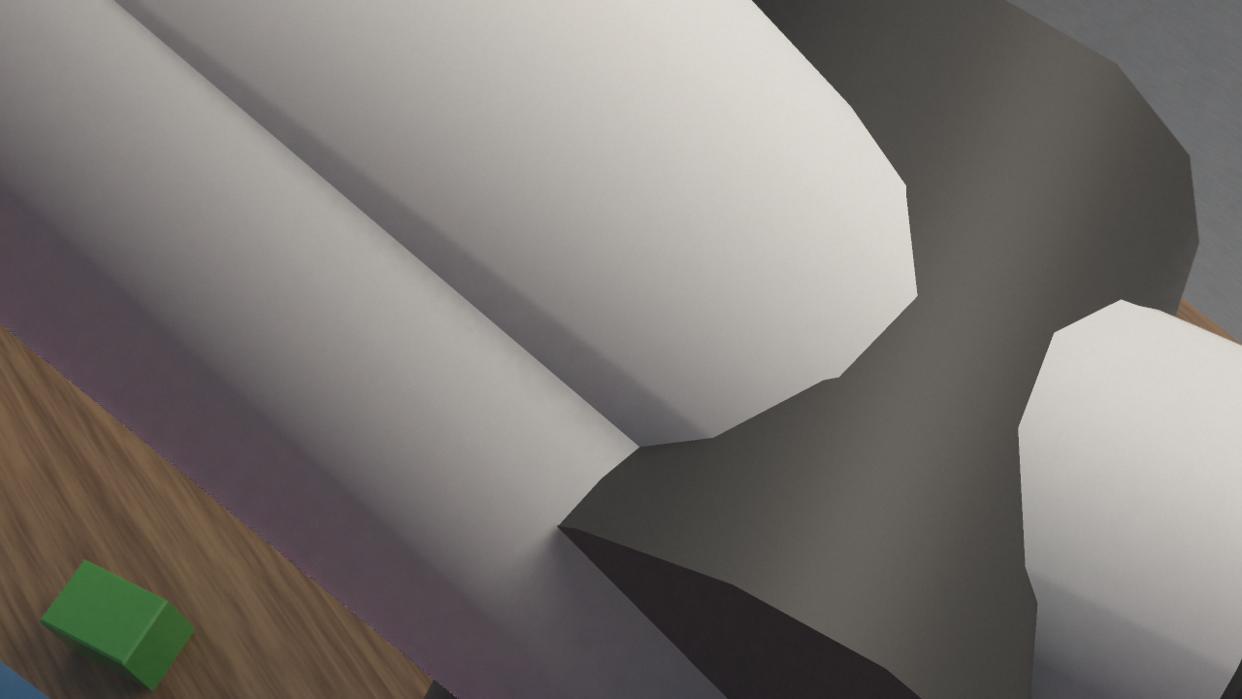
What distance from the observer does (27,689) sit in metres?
0.45

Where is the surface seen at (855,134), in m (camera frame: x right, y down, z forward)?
(0.032, -0.030, 0.209)

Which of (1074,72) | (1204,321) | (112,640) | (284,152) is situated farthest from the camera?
(1204,321)

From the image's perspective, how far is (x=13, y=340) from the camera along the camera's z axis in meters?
0.58

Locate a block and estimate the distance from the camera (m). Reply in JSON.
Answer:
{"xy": [117, 624], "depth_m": 0.477}

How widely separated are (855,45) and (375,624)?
0.372 feet

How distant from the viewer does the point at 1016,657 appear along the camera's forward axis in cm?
20.4

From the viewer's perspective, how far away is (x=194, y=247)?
0.531 feet

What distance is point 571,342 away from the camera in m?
0.18

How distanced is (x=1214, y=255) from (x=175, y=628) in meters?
1.32

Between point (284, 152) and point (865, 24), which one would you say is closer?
point (284, 152)

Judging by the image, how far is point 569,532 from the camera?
19.8 cm

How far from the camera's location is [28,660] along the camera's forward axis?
502mm

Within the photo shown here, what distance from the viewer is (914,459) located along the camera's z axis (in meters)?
0.20

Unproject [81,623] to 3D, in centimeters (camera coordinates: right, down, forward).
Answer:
(-16.9, 8.6, 47.9)

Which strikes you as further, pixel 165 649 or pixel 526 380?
pixel 165 649

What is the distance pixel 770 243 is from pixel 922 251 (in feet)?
0.10

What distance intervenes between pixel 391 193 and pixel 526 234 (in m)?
0.02
